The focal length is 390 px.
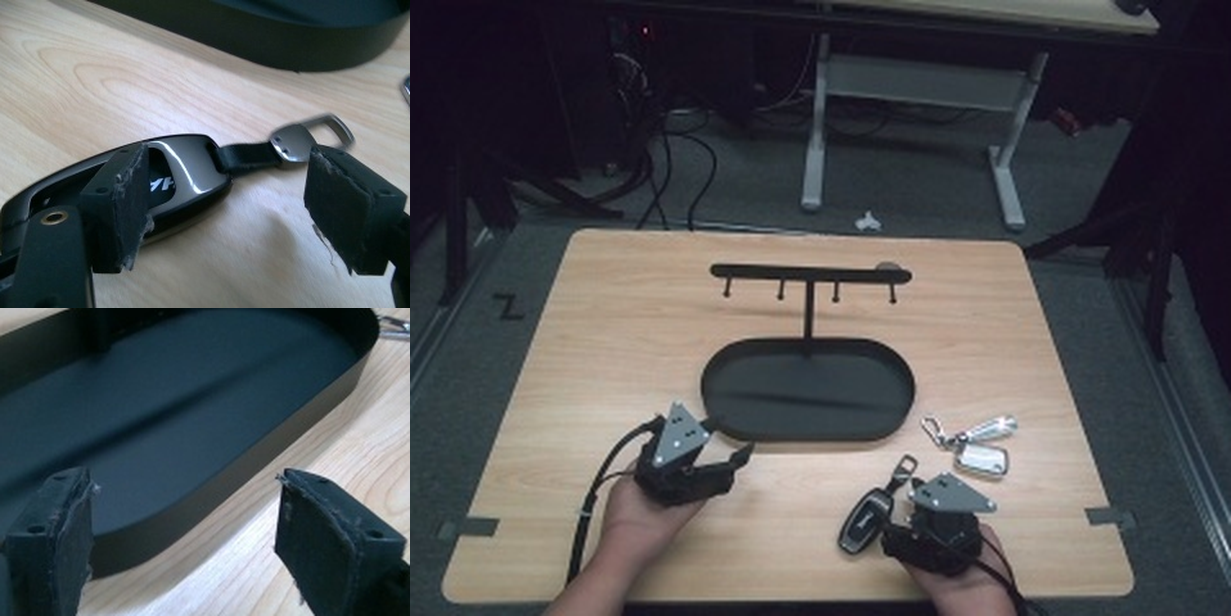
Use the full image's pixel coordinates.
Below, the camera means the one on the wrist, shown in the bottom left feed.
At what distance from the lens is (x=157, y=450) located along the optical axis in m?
0.198

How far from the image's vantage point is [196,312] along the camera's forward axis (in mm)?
308

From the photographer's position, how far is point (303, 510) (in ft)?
0.299

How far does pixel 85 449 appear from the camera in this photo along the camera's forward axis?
194 mm

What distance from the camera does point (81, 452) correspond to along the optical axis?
192 mm

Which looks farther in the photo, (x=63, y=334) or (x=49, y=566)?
(x=63, y=334)

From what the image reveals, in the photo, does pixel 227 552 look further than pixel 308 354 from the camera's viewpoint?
No

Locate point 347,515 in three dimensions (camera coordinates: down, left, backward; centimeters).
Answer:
(1.0, -2.7, -8.0)

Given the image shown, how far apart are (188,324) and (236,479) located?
0.162 metres

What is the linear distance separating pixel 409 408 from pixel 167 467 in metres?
0.149

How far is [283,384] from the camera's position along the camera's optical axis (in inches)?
9.84

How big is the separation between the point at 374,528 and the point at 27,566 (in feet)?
0.208

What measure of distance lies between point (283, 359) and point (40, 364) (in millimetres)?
158

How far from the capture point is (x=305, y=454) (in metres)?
0.210

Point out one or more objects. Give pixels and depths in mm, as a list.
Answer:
- black oval tray [144, 395]: 229 mm

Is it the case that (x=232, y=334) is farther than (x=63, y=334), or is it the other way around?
(x=232, y=334)

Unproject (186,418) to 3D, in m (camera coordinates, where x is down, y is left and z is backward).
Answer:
(-0.024, 0.011, -0.219)

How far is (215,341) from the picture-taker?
0.918 feet
